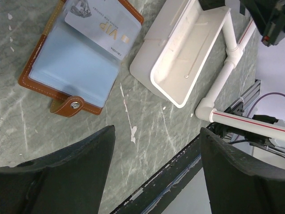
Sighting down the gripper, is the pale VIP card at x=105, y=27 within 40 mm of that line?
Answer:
No.
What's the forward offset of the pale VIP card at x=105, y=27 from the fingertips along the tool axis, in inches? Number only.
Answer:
5.8
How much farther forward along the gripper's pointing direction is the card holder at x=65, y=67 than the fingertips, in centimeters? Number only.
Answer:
9.1
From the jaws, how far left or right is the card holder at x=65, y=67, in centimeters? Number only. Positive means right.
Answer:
-10.7
